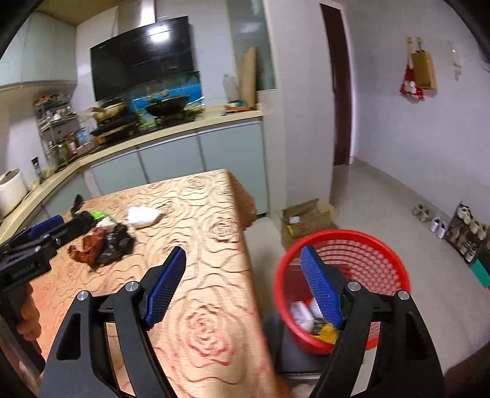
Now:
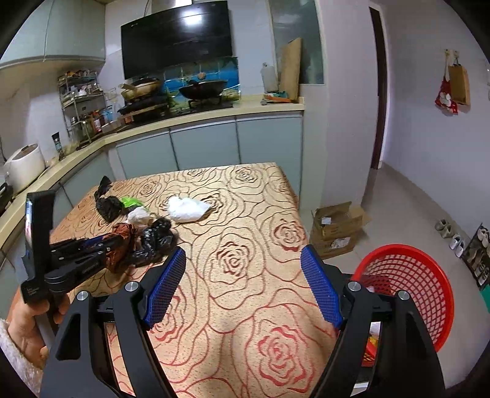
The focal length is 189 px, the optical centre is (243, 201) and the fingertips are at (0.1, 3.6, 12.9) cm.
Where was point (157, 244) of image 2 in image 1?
[117, 245]
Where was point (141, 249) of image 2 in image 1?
[106, 250]
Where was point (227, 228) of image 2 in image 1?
[174, 229]
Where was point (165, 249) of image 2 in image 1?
[124, 249]
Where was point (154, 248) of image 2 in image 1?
[116, 248]
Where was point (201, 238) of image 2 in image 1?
[152, 238]
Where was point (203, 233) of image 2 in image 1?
[155, 234]
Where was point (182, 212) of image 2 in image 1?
[139, 219]
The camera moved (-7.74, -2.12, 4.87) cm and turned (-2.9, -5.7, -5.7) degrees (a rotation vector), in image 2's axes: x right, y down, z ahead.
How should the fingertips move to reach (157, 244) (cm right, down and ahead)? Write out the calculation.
In image 1: (117, 245)
Lens distortion: too large to triangulate
Depth: about 26.0 cm
Right of the camera: about -13.0 cm
Down from the camera: about 6.6 cm
From the fingertips = (right, down, depth) - fingertips = (-13.0, 6.6, 26.0) - (0.1, 3.6, 12.9) = (-13.1, 3.0, 13.1) cm
Between the fingers? no
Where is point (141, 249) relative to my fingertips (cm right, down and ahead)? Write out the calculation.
In image 1: (106, 250)
Lens distortion: too large to triangulate
Depth: about 25.2 cm
Right of the camera: about -15.7 cm
Down from the camera: about 7.4 cm
From the fingertips = (right, down, depth) - fingertips = (-15.7, 7.4, 25.2) - (0.1, 3.6, 12.9) = (-15.8, 3.8, 12.3) cm
Between the fingers? no
